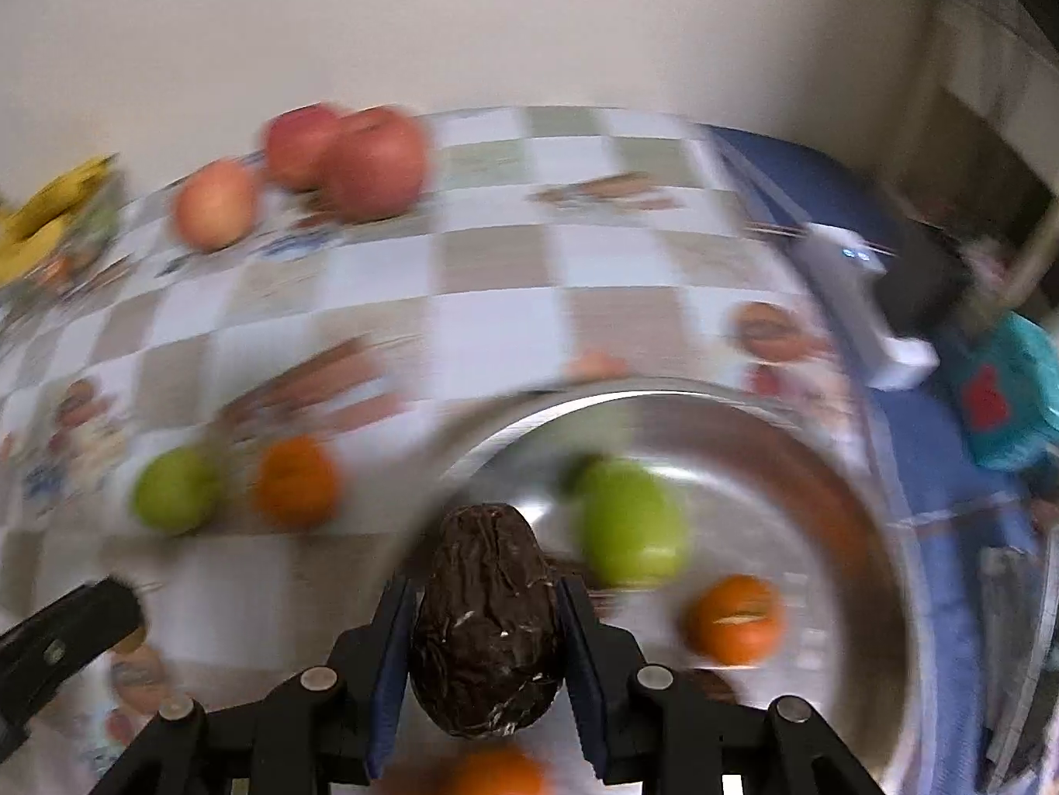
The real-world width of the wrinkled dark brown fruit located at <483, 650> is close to 0.032 m.
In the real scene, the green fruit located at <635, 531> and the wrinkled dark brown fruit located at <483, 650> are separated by 0.084 m, point to point.
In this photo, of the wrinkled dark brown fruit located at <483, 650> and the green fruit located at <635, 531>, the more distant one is the green fruit.
